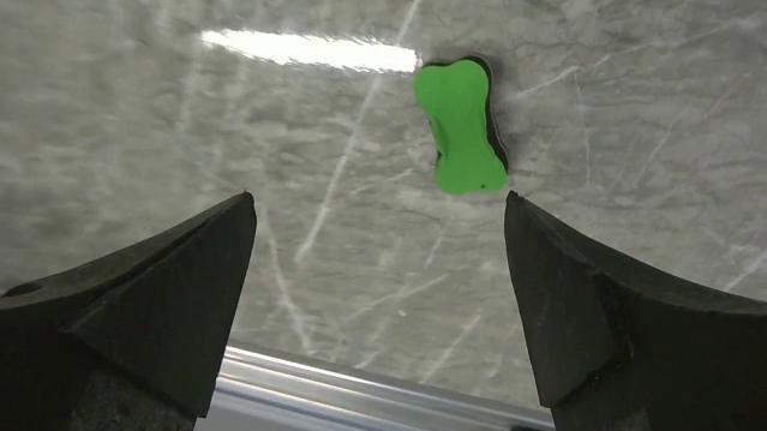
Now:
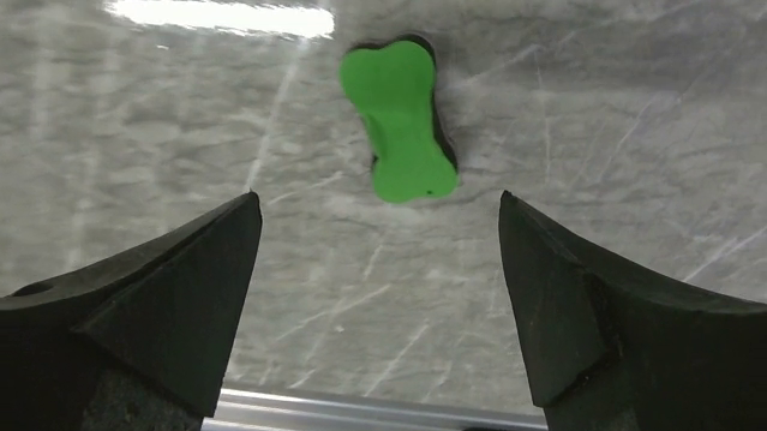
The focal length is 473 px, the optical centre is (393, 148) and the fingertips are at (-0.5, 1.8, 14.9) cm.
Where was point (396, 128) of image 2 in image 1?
[457, 130]
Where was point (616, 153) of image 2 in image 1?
[649, 161]
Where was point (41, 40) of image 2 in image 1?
[194, 56]
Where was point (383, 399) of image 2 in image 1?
[438, 387]
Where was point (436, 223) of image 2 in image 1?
[489, 219]
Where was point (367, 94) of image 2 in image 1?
[435, 102]
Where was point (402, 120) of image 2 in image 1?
[462, 124]
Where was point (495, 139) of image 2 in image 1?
[541, 146]
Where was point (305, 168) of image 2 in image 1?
[382, 164]
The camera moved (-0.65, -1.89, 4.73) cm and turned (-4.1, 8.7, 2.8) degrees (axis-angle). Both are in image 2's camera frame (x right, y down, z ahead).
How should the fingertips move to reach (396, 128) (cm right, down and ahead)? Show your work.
In image 1: (457, 130)
Lens distortion: small
Corrected for the turn = (457, 130) rotated by (4.1, -8.7, -2.8) degrees = (383, 95)
Disparity in y = 95 - 128 = -33 px
Pixels from centre = 95 - 148 = -53 px
Depth = (focal length * move down - pixels from centre * move ahead) / disparity = (473 * (-1.89) - (-53) * 4.73) / (-33) = (-893.97 - (-250.69)) / (-33) = -643.28 / (-33) = 19.5 cm
Right of the camera = (x - centre x) * depth / focal length = (396 - 393) * 19.5 / 473 = 0.1 cm
Down from the camera = (y - centre y) * depth / focal length = (128 - 148) * 19.5 / 473 = -0.8 cm
From the fingertips = (right, down, depth) - fingertips = (0.1, -0.8, 19.5) - (-0.5, 1.8, 14.9) = (0.6, -2.6, 4.6) cm
Would the fingertips close on that exact spot? no
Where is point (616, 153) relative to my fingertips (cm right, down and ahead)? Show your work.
In image 1: (649, 161)
Lens distortion: small
Corrected for the turn = (649, 161) rotated by (4.1, -8.7, -2.8) degrees = (562, 117)
Disparity in x = 562 - 616 = -54 px
Pixels from centre = 562 - 393 = 169 px
Depth = (focal length * move right - pixels from centre * move ahead) / disparity = (473 * (-0.65) - 169 * 4.73) / (-54) = (-307.45 - 799.37) / (-54) = -1106.82 / (-54) = 20.5 cm
Right of the camera = (x - centre x) * depth / focal length = (616 - 393) * 20.5 / 473 = 9.7 cm
Down from the camera = (y - centre y) * depth / focal length = (153 - 148) * 20.5 / 473 = 0.2 cm
From the fingertips = (right, down, depth) - fingertips = (9.7, 0.2, 20.5) - (-0.5, 1.8, 14.9) = (10.2, -1.6, 5.6) cm
Would the fingertips close on that exact spot? no
